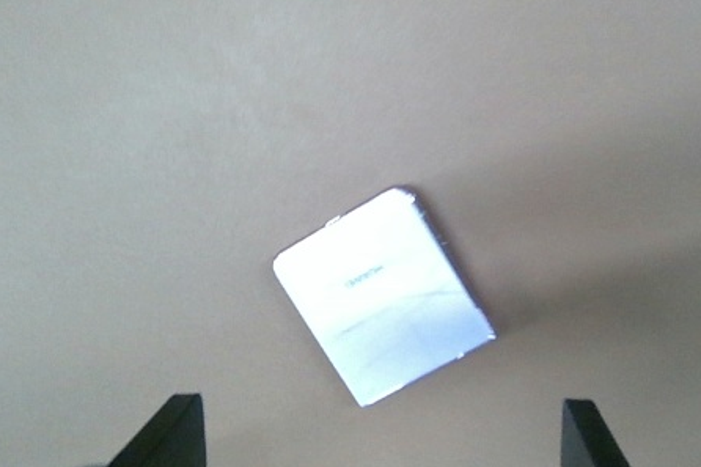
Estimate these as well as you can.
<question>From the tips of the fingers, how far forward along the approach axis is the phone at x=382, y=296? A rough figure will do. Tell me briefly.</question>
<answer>Looks like 12 cm.</answer>
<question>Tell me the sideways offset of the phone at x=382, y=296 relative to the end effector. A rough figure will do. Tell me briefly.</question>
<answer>1 cm left to line up with the phone at x=382, y=296.</answer>
